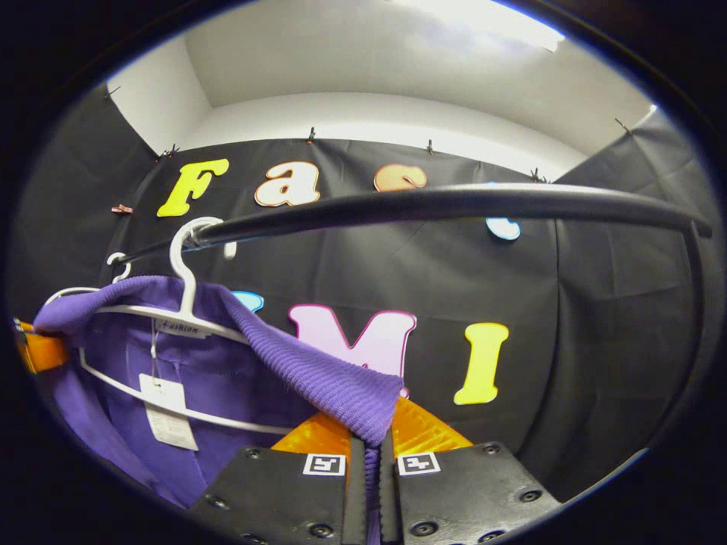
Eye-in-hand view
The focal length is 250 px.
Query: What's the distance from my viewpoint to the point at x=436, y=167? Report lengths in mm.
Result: 844
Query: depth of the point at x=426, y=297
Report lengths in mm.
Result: 652
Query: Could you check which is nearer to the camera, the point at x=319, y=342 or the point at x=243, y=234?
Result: point at x=243, y=234
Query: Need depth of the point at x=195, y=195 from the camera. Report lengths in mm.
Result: 713
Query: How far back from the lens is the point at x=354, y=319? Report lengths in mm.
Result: 621
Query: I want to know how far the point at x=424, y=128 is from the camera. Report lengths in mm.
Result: 1346
